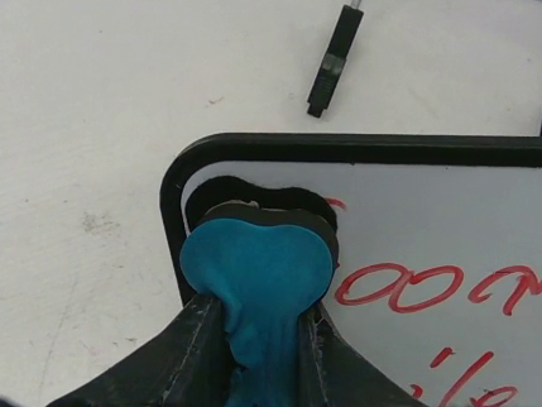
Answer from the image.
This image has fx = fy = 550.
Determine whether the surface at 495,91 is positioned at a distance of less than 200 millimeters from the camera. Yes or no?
no
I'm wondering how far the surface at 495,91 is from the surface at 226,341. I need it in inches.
12.1
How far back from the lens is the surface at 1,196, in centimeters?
29.8
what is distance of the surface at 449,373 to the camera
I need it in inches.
6.1
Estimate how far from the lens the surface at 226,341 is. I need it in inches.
5.2
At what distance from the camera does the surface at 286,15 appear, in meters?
0.372
